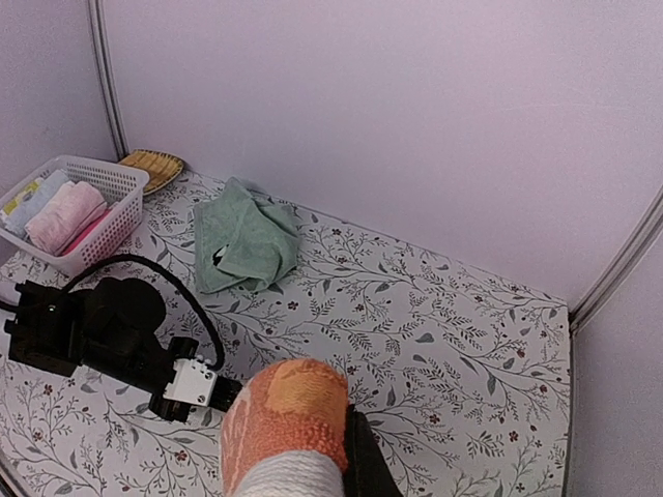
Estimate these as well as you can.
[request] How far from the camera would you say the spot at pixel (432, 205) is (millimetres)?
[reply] 610mm
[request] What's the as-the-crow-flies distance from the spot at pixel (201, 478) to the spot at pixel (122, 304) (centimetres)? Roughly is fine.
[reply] 25cm
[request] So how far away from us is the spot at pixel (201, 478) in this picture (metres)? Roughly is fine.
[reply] 0.35m
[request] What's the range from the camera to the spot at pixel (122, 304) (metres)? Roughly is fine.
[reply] 0.28m
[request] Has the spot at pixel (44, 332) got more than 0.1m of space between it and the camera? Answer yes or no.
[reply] yes
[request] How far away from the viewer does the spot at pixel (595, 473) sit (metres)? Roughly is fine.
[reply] 0.34m
